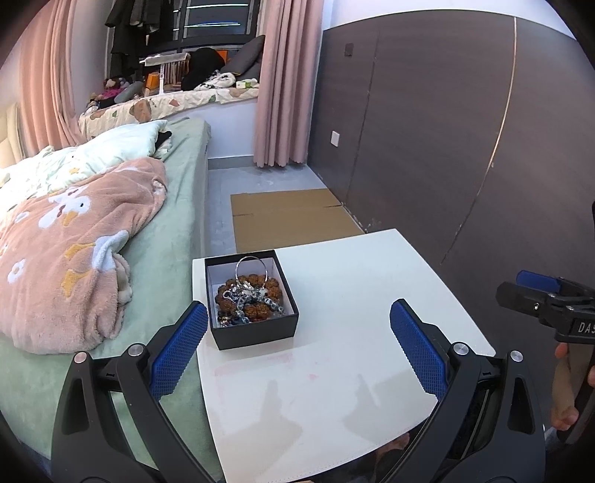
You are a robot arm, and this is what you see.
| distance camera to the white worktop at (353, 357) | 27.7 cm |
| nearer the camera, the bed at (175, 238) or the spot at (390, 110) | the bed at (175, 238) |
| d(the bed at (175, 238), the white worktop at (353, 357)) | 40.3 cm |
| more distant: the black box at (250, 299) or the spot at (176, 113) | the spot at (176, 113) |
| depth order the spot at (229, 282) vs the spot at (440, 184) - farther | the spot at (440, 184) |
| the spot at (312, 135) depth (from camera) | 173.7 cm |
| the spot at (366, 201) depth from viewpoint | 121.0 cm |
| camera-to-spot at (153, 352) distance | 6.2 cm |
